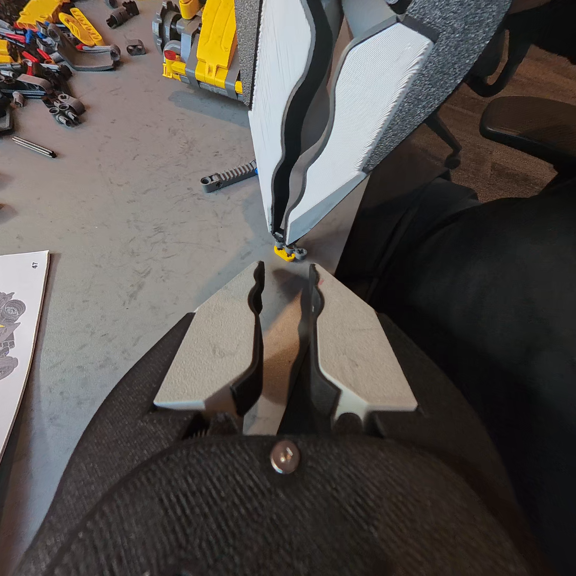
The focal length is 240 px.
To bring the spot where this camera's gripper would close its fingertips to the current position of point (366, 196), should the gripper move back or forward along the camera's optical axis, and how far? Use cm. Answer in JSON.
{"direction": "forward", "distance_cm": 13.9}

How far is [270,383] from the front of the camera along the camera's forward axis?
0.446ft

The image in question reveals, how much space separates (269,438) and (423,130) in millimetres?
1625

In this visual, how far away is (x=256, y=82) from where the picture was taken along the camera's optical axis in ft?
0.34

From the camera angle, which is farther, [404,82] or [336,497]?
[404,82]

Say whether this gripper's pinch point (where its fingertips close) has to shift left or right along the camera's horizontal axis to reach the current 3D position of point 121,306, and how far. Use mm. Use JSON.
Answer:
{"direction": "left", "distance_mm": 98}

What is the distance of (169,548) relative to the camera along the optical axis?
0.04 m

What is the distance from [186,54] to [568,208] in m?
0.28

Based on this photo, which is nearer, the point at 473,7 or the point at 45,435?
the point at 473,7

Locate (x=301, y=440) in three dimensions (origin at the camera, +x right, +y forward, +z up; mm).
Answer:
(3, 52, -33)

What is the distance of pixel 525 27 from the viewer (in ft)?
0.60

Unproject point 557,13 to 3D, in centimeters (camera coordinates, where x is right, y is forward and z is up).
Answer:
(19.1, 17.1, 19.4)

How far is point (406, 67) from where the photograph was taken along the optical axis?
0.256ft

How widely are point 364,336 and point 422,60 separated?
8.9cm

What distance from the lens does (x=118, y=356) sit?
0.436 ft

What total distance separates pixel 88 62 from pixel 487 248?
1.169ft

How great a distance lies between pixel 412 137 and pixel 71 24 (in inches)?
55.62

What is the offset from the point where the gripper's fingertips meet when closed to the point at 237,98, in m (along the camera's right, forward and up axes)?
(-0.040, 0.040, 0.136)

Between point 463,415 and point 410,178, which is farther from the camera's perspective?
point 410,178

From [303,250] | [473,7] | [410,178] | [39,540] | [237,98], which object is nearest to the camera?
[39,540]

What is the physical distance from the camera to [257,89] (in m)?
0.11

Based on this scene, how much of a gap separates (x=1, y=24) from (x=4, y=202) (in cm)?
19.5

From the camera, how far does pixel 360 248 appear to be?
27.4 centimetres

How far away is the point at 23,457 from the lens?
0.372 feet

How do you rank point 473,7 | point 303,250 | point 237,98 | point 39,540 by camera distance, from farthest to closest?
point 237,98
point 303,250
point 473,7
point 39,540

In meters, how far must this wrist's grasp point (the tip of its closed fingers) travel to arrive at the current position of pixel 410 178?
0.25

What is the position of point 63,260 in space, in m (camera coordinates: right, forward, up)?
(-0.138, 0.149, 0.017)
